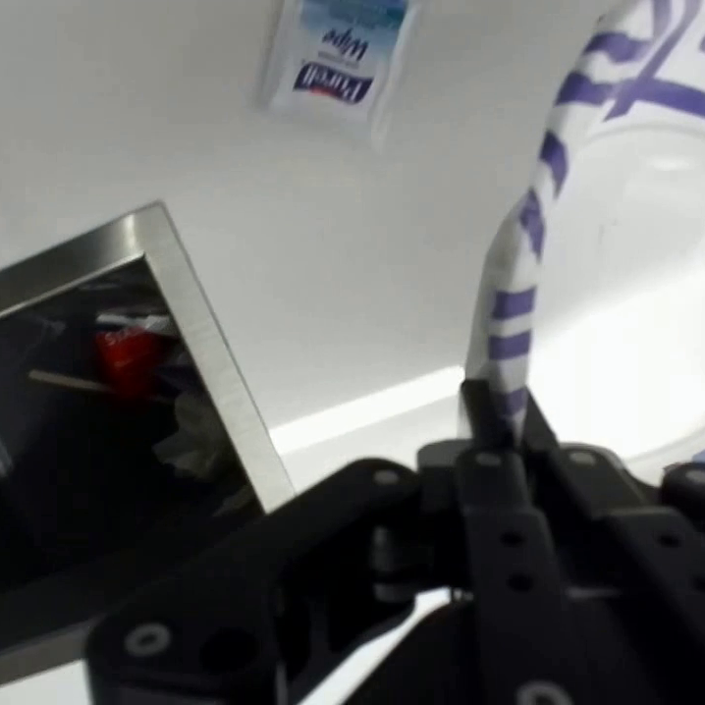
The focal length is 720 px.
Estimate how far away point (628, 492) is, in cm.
11.6
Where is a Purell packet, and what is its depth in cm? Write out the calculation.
Position in the image: (336, 60)
Endpoints: (276, 37), (400, 72)
Span in the image = sqrt((400 - 276)^2 + (72 - 37)^2) = 129 px
Real span: about 5.0 cm
Depth = focal length * real span / span in the image = 720 * 5.0 / 129 = 27.9 cm
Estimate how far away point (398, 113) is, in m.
0.284
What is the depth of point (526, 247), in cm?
14.1
